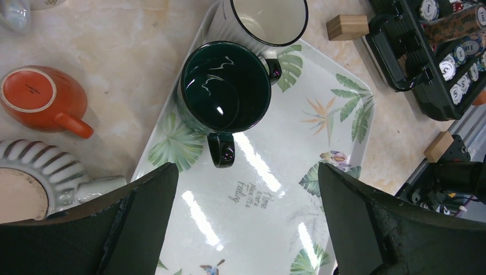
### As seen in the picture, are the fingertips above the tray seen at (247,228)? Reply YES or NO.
YES.

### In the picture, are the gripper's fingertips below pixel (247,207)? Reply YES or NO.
NO.

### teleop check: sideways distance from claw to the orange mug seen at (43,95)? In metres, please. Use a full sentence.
The arm's lateral step to align the jaws with the orange mug seen at (43,95) is 0.174 m left.

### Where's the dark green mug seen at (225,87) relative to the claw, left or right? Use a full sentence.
Aligning the TCP with the dark green mug seen at (225,87) requires a shift to the left.

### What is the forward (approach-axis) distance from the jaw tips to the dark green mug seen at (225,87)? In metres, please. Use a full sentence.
Depth-wise, along the approach, the dark green mug seen at (225,87) lies in front of the fingers by 0.168 m.

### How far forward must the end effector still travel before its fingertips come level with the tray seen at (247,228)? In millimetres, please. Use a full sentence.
The tray seen at (247,228) lies ahead of the gripper tips, along the gripper axis, by 37 mm.

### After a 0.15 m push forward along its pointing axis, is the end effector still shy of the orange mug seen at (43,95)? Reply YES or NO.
NO

